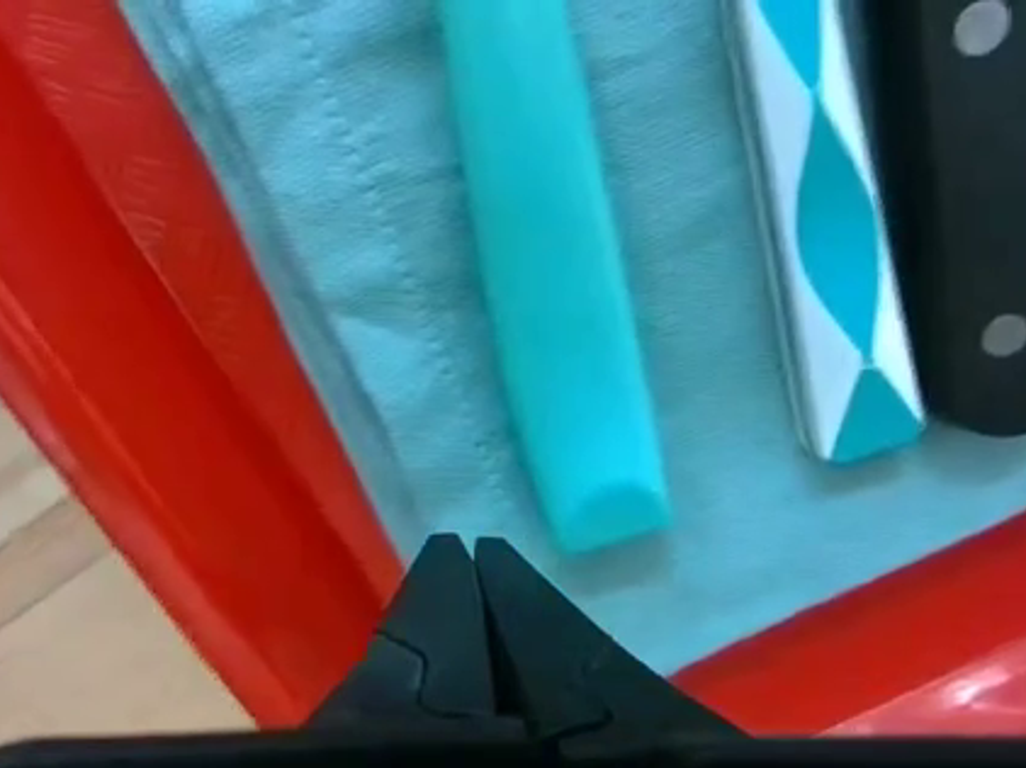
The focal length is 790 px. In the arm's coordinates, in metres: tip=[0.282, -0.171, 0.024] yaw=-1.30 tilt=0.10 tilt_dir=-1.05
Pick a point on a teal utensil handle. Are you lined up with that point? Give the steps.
Teal utensil handle: pixel (555, 283)
Spot straight below the gripper: (465, 530)
Offset right in the image ~ 0.011 m
Offset up in the image ~ 0.040 m
Image right, in the arm's axes = (cos(yaw), sin(yaw)) = (cos(-1.30), sin(-1.30)) = (0.267, -0.964)
Image up, in the arm's axes = (-sin(yaw), cos(yaw)) = (0.964, 0.267)
Move = offset right * image right + offset up * image up = 0.011 * (0.267, -0.964) + 0.040 * (0.964, 0.267) = (0.041, 0.000) m
New position = tip + move = (0.282, -0.171) + (0.041, 0.000) = (0.323, -0.171) m
Length of the move = sqrt(0.041**2 + 0.000**2) = 0.041 m
Lined up (within 0.02 m)? 0.041 >= 0.02, so no
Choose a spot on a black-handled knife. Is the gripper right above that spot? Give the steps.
Black-handled knife: pixel (966, 52)
Spot straight below the gripper: (465, 530)
Offset right in the image ~ 0.063 m
Offset up in the image ~ 0.069 m
Image right, in the arm's axes = (cos(yaw), sin(yaw)) = (cos(-1.30), sin(-1.30)) = (0.267, -0.964)
Image up, in the arm's axes = (-sin(yaw), cos(yaw)) = (0.964, 0.267)
Move = offset right * image right + offset up * image up = 0.063 * (0.267, -0.964) + 0.069 * (0.964, 0.267) = (0.083, -0.042) m
New position = tip + move = (0.282, -0.171) + (0.083, -0.042) = (0.365, -0.213) m
Length of the move = sqrt(0.083**2 + (-0.042)**2) = 0.093 m
Lined up (within 0.02 m)? 0.093 >= 0.02, so no
